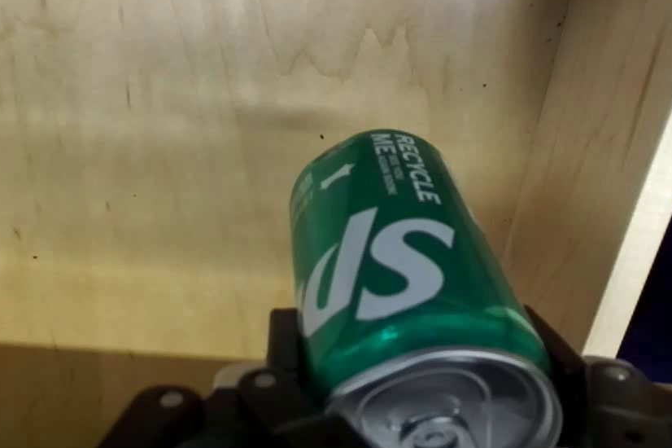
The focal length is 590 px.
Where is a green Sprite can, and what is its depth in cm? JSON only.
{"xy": [426, 353], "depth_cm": 12.3}
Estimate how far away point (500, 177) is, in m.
0.276
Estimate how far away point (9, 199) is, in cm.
28.3
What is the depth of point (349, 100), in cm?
26.0
